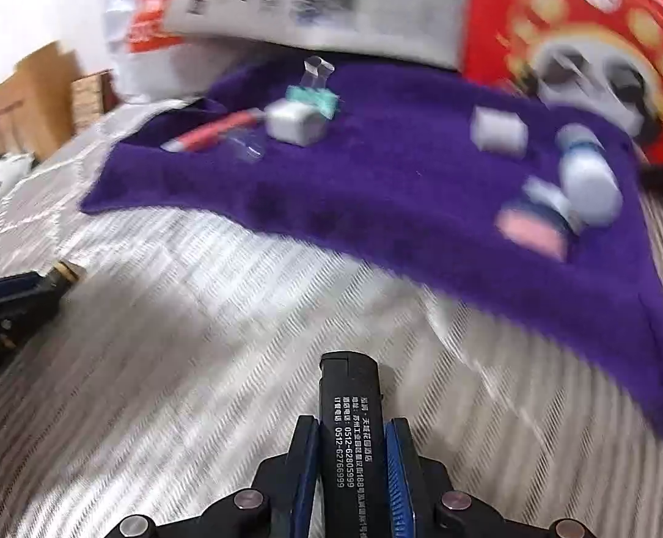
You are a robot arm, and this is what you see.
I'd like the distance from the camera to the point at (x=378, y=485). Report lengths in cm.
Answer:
9.6 cm
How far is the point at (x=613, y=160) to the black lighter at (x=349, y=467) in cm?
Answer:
25.9 cm
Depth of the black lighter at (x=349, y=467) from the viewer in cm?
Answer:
10.0 cm
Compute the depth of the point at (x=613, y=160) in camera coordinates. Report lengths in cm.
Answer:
20.3 cm
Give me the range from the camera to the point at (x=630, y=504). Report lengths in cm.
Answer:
8.6 cm
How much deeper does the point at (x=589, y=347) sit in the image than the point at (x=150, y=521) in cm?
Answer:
6.5 cm
